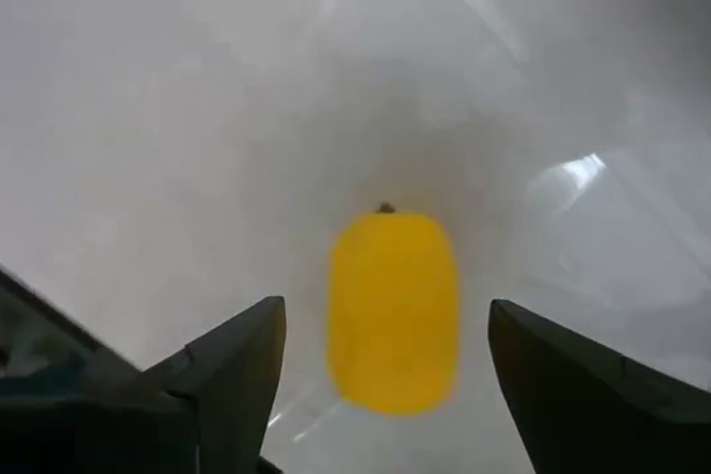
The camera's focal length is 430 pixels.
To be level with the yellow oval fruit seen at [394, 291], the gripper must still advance 1.9 centimeters.
